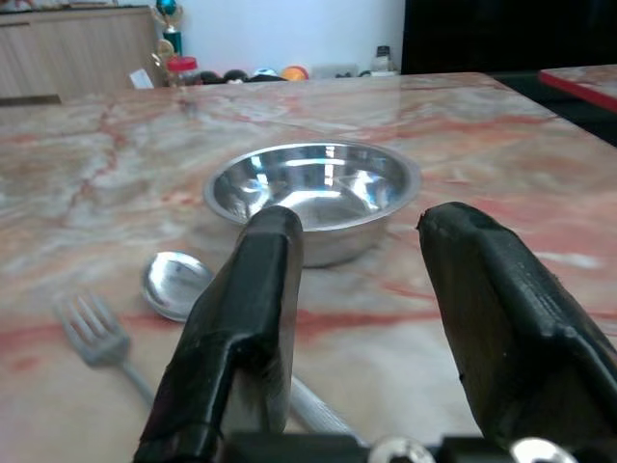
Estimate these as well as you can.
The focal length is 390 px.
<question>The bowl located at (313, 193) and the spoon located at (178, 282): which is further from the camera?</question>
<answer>The bowl.</answer>
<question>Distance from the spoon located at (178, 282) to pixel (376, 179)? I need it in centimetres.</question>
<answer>14.8 centimeters.</answer>
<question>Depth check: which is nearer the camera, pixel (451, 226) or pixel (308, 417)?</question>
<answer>Pixel (451, 226).</answer>
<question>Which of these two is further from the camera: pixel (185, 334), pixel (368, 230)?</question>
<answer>Pixel (368, 230).</answer>
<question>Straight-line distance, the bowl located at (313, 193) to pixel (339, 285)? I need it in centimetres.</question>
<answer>8.9 centimeters.</answer>
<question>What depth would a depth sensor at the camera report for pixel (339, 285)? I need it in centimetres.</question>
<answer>23.2 centimeters.</answer>
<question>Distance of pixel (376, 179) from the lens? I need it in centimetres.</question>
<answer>27.6 centimeters.</answer>
